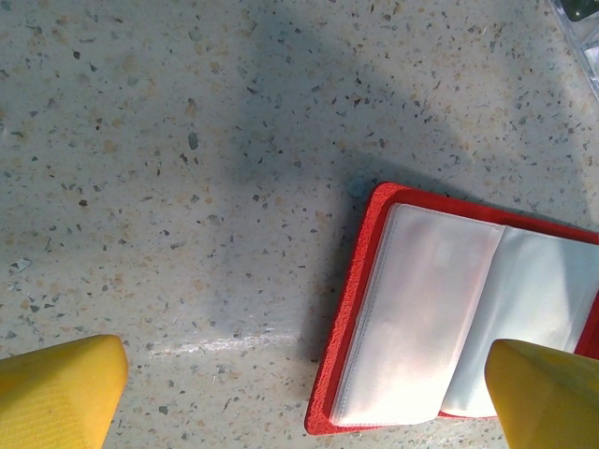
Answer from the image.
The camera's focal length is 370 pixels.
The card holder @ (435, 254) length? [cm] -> approximately 9.7 cm
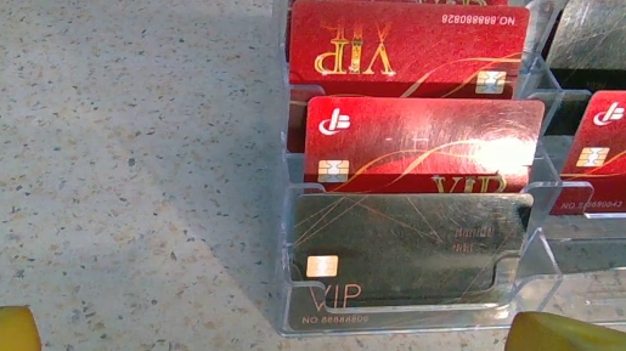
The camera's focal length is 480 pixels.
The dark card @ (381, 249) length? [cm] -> approximately 8.2 cm
